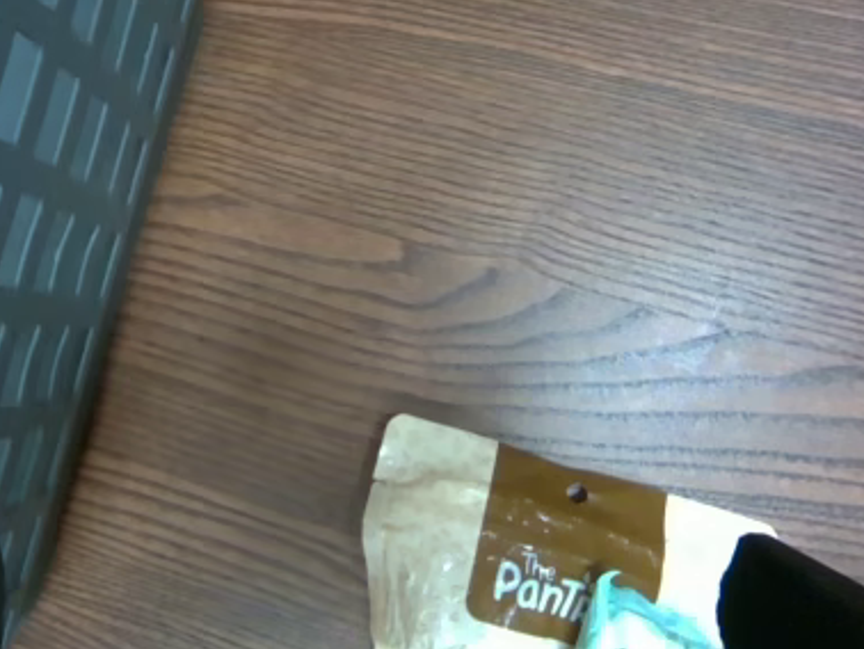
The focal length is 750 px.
remaining fingertip advance to the brown snack bag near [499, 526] - 138 millimetres
hand lateral shift for the brown snack bag - Right 54 millimetres
